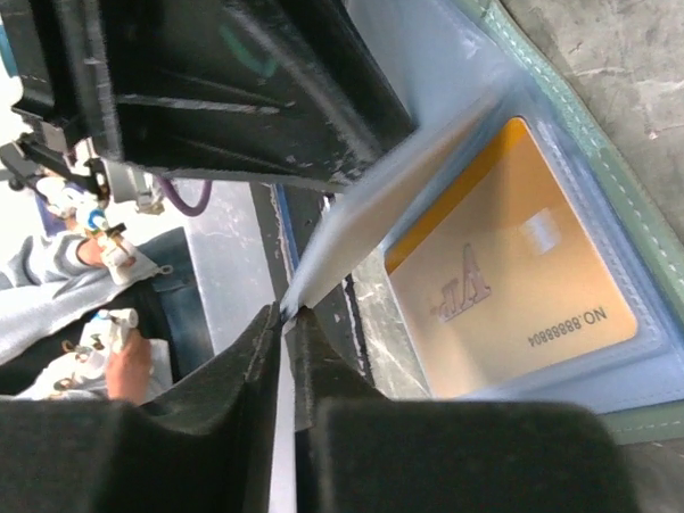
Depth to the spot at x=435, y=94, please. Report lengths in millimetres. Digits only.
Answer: 154
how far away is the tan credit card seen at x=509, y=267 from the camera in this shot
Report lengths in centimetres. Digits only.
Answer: 14.4
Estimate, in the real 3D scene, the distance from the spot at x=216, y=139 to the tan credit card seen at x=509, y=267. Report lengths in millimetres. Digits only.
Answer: 92
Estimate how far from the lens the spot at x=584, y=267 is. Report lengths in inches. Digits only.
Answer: 4.8
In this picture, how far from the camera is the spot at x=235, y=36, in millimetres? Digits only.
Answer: 119
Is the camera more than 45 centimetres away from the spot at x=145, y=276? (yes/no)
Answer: yes
